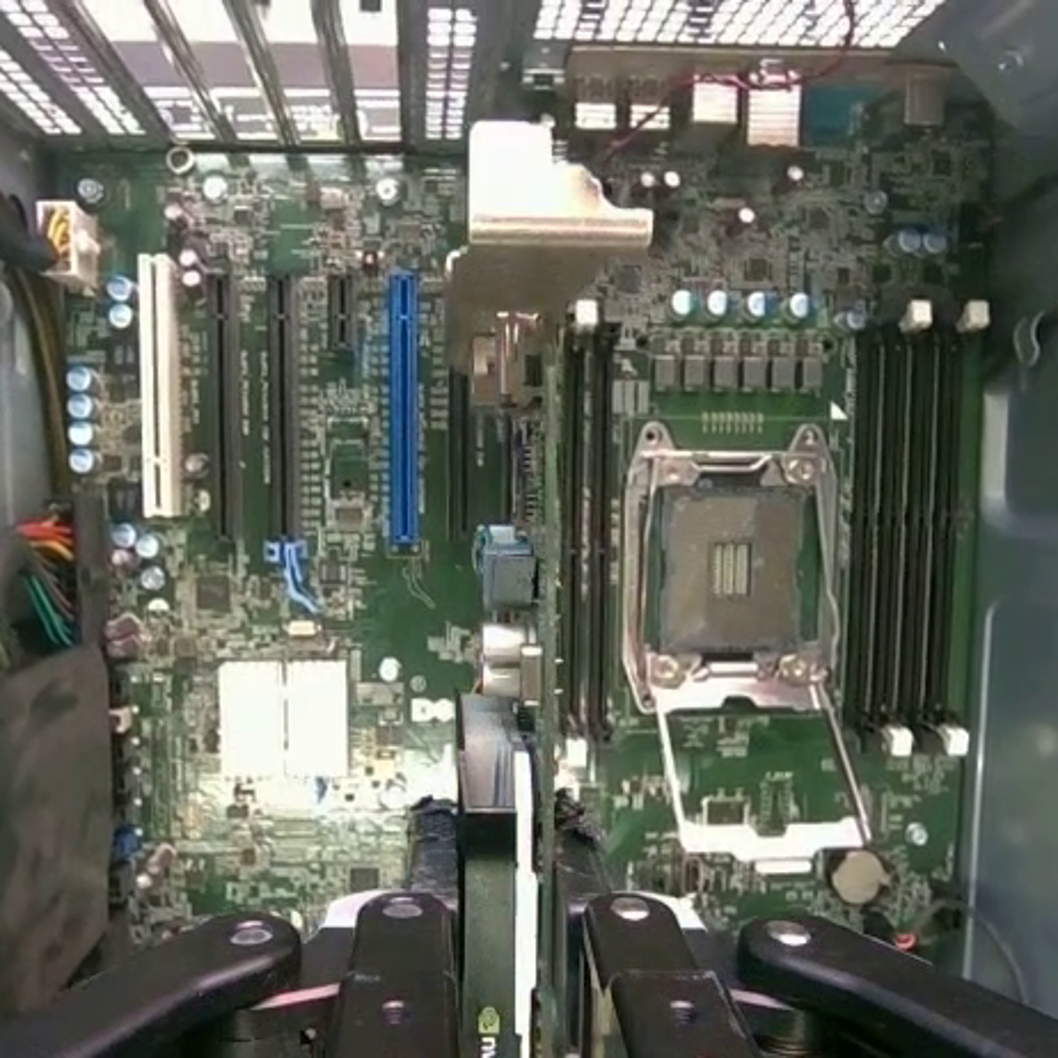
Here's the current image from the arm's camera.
Find the distance between the motherboard seen at (314,482) and the camera.
A: 89 cm
B: 53 cm
C: 31 cm
D: 150 cm
C: 31 cm
need distance the CPU socket seen at (727,527) to the motherboard seen at (314,482)
A: 8 cm
B: 4 cm
C: 2 cm
D: 15 cm
D: 15 cm
How much distance separates the camera from the CPU socket?
A: 32 cm
B: 49 cm
A: 32 cm
